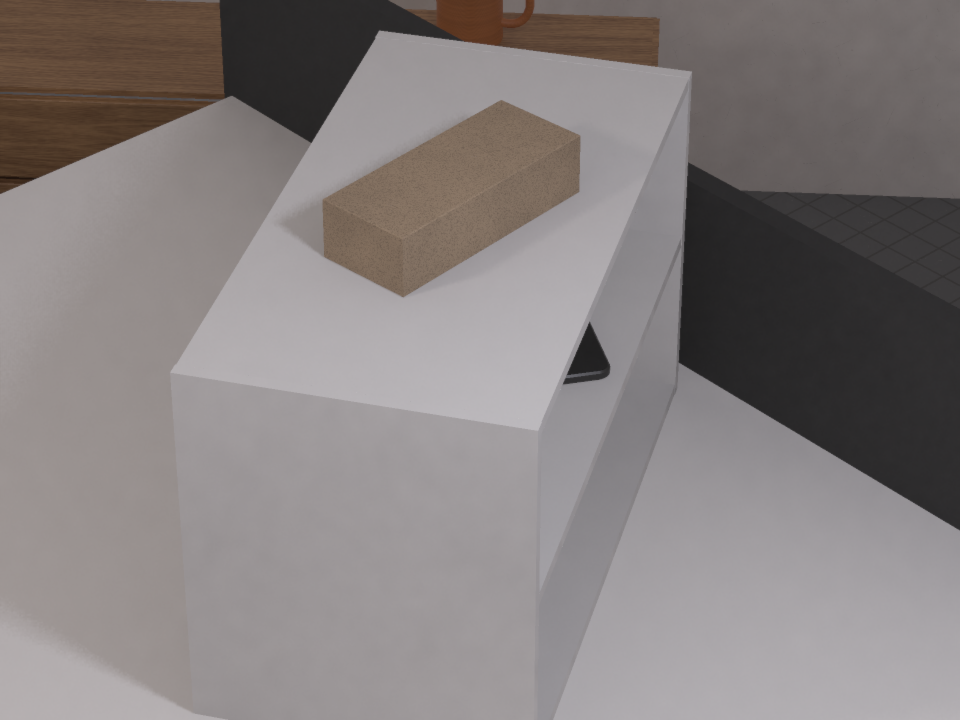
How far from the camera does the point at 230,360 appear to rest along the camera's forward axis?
6.739 feet

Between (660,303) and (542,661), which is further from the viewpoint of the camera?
(660,303)

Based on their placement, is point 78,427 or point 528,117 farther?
point 78,427

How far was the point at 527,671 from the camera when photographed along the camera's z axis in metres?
2.11

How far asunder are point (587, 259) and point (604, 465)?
325mm

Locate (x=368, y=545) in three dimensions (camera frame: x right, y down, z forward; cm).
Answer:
(-7.6, 12.6, 208.0)

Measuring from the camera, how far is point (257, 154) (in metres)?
2.85

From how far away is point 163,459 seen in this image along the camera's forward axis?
2464mm

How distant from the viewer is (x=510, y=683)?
2.12m

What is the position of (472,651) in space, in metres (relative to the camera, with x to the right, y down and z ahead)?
(-0.005, 0.200, 2.109)

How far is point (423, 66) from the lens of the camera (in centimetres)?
238.3

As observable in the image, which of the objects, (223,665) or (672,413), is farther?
(672,413)

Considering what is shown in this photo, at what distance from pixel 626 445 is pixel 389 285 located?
15.96 inches

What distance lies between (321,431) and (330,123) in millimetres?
356

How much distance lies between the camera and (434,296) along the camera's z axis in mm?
2118

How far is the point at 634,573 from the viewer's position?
2.35m

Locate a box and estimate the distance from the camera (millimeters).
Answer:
(451, 197), 2131 millimeters

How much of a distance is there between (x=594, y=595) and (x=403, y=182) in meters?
0.37
